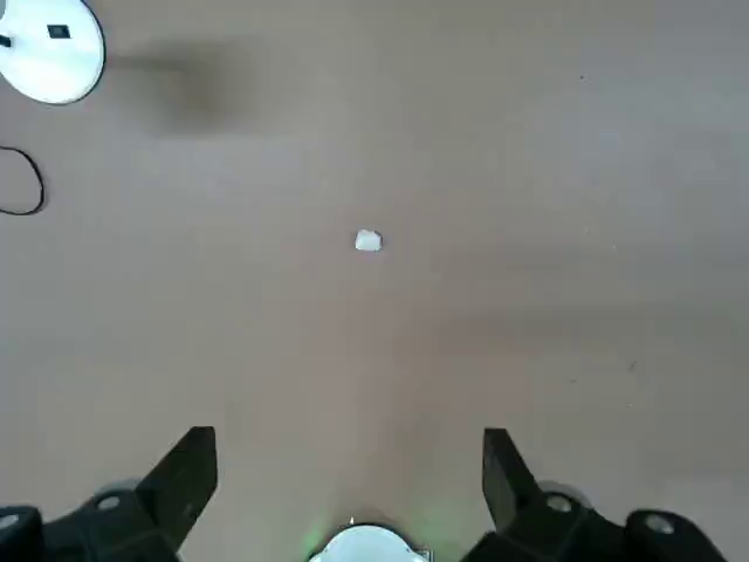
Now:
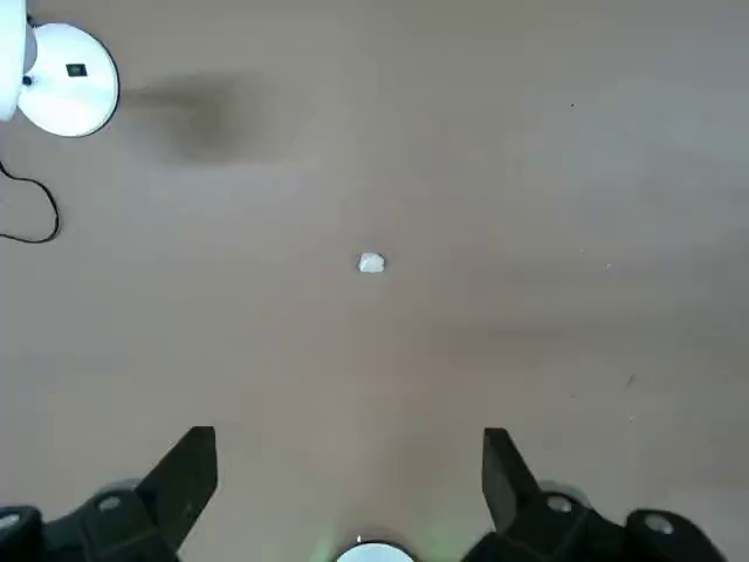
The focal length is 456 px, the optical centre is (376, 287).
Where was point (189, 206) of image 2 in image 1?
[178, 179]
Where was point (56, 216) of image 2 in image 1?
[41, 187]
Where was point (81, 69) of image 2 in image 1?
[63, 31]
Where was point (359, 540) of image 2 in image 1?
[352, 522]
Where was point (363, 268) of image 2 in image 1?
[359, 247]
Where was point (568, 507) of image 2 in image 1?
on the gripper
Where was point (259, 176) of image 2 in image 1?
[251, 148]
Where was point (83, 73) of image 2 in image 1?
[66, 35]
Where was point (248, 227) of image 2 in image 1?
[240, 202]
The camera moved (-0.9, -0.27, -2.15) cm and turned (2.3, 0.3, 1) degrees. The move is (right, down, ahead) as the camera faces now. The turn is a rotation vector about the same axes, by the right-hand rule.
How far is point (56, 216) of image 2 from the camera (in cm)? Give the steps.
Same point in image 1: (41, 187)
Lens distortion: small
Without the rotation = (41, 187) rotated by (-2.3, -0.3, -1) degrees = (38, 212)
Shift in x = 38 - 56 = -18 px
Pixels from centre = 38 - 376 = -338 px
Depth = (focal length × move right - pixels from centre × move ahead) / shift = (456 × (-0.9) - (-338) × (-2.15)) / (-18) = (-410.4 - 726.7) / (-18) = -1137.1 / (-18) = 63.2 cm
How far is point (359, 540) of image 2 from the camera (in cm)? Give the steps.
Same point in image 1: (352, 522)
Lens distortion: small
Without the rotation = (352, 522) rotated by (-2.3, -0.3, -1) degrees = (353, 546)
Shift in x = 353 - 359 = -6 px, too small to triangulate
Depth by eye ≈ 71.2 cm
